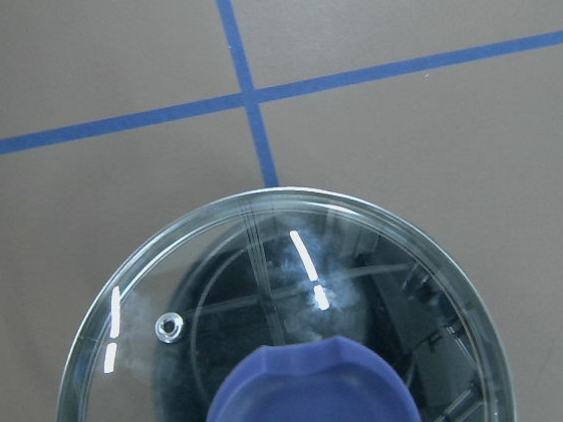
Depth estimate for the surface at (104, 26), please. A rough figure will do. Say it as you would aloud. thirteen inches
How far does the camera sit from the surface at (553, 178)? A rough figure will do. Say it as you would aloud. fourteen inches
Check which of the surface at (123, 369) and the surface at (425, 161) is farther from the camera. the surface at (425, 161)
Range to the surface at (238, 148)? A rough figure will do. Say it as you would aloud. thirteen inches
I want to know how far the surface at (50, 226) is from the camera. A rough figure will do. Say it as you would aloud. twelve inches
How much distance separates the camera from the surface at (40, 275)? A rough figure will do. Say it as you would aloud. twelve inches
